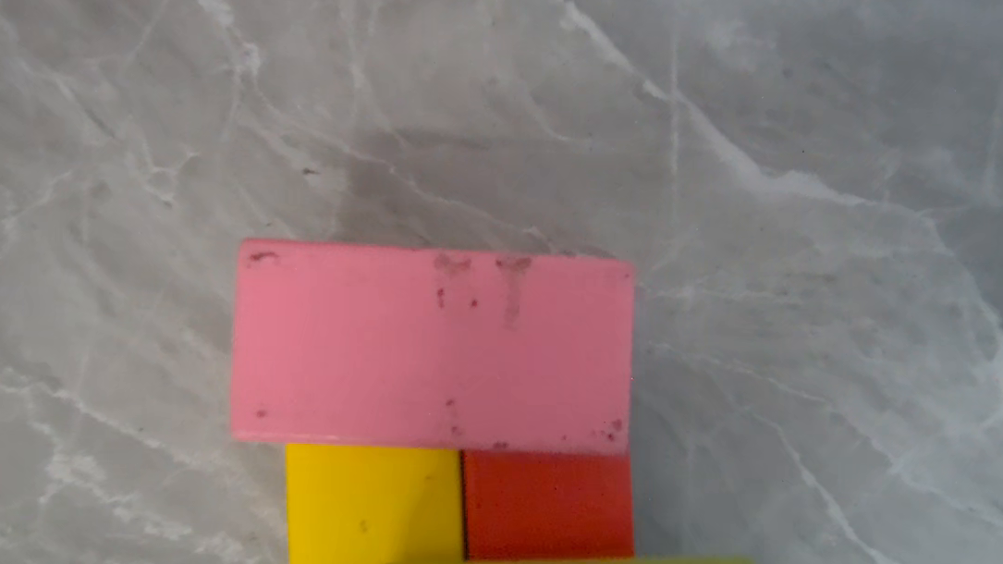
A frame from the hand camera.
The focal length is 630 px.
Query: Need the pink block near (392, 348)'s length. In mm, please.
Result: Probably 59 millimetres.
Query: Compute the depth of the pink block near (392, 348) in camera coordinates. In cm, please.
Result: 9.3 centimetres from the camera.
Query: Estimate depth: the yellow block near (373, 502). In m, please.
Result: Maybe 0.108 metres.
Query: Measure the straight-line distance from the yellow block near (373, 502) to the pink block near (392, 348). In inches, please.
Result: Best guess: 1.2 inches.
